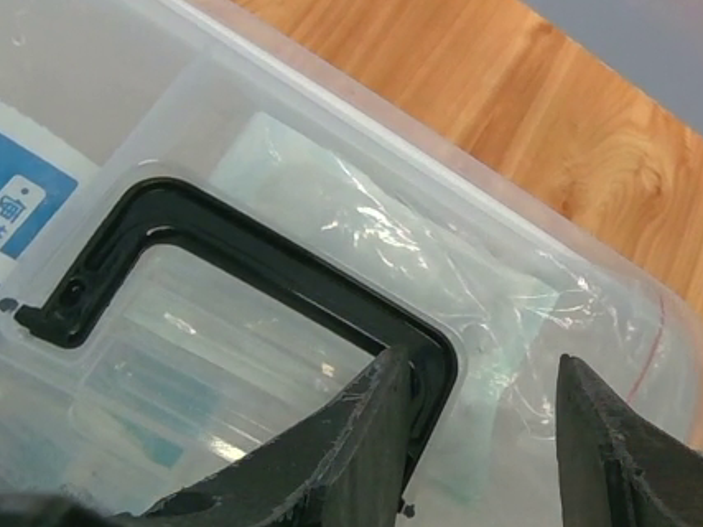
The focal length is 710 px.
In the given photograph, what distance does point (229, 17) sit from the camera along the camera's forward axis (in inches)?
12.87

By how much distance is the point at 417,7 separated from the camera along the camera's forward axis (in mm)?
360

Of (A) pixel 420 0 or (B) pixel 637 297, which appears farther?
(A) pixel 420 0

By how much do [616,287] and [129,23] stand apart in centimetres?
24.3

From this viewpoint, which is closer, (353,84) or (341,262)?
(341,262)

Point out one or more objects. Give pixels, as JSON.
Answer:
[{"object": "clear lid", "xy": [601, 330]}, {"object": "black handle", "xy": [256, 254]}]

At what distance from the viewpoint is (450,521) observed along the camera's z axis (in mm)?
278

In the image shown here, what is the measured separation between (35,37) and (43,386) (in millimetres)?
133

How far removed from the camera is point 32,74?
29.1cm

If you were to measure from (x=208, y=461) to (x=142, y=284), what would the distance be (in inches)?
2.74

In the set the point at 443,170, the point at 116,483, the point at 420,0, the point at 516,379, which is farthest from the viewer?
the point at 420,0

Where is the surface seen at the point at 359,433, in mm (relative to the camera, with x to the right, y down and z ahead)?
(1, 24, 99)

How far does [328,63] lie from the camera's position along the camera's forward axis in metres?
0.333

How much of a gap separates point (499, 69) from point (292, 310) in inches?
6.71

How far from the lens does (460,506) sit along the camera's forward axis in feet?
0.923

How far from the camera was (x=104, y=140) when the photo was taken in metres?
0.291

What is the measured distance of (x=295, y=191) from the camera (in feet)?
0.996

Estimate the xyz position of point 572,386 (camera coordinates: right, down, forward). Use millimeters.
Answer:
(38, 21, 119)
